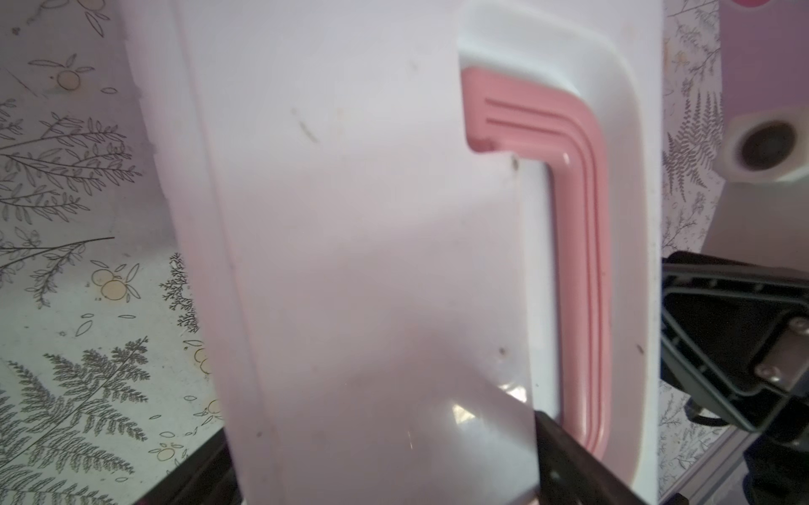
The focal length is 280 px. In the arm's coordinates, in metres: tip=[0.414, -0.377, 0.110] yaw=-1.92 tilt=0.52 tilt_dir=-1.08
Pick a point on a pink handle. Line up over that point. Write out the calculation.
Pink handle: pixel (532, 120)
Where the gripper would land: (335, 331)
Gap right in the image ≈ 0.026 m
Gap up in the image ≈ 0.085 m
Image right, in the arm's axes = (cos(yaw), sin(yaw)) = (cos(-1.92), sin(-1.92)) = (-0.342, -0.940)
Image up, in the arm's axes = (-sin(yaw), cos(yaw)) = (0.940, -0.342)
Move = gap right * image right + gap up * image up = 0.026 * (-0.342, -0.940) + 0.085 * (0.940, -0.342) = (0.071, -0.054) m
Goal = tip + move = (0.414, -0.377) + (0.071, -0.054) = (0.485, -0.431) m
Distance to move = sqrt(0.071^2 + (-0.054)^2) = 0.089 m
Lined up to begin with (within 0.02 m)? 0.089 >= 0.02, so no
